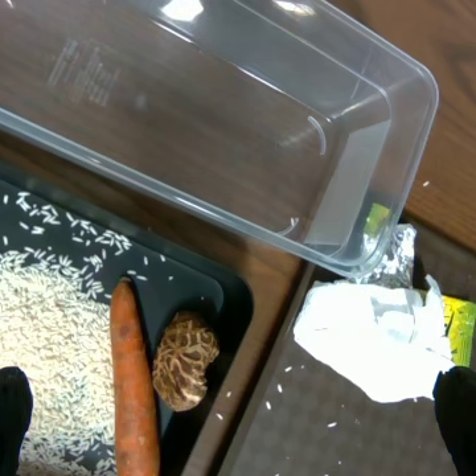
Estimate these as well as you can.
The white napkin is approximately 10.6cm in width.
The white napkin lies at roughly 30.9cm from the camera.
